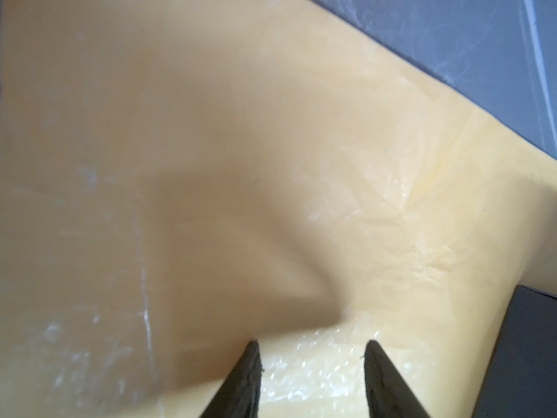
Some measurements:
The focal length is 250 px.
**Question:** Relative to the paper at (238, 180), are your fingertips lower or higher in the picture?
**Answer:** In the picture, the fingertips appear lower than the paper at (238, 180).

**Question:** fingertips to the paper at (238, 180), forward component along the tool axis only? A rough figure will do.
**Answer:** Looks like 1 inch.

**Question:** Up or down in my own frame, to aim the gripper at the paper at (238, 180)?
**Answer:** Shift up.

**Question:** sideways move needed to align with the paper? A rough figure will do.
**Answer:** 1 inch left, approximately.

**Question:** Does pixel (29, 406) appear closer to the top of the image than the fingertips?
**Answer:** No.

